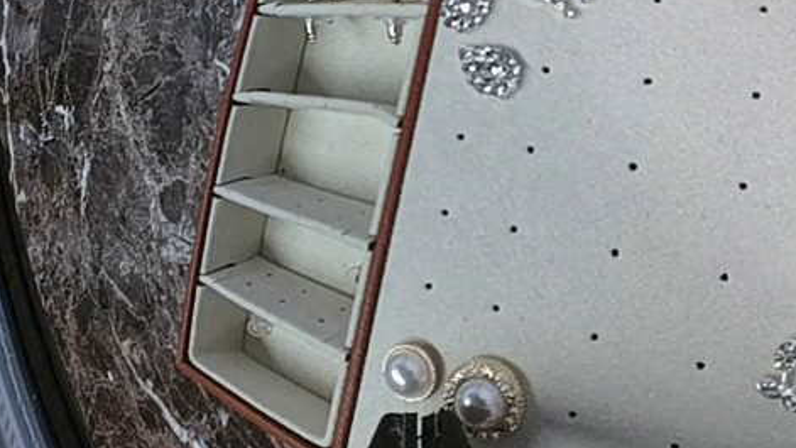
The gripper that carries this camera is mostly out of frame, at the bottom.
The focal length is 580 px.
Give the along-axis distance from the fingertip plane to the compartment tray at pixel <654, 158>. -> 1.7cm
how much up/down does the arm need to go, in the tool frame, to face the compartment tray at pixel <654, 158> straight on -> up 4.7cm
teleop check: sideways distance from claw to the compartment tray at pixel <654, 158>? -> right 3.8cm
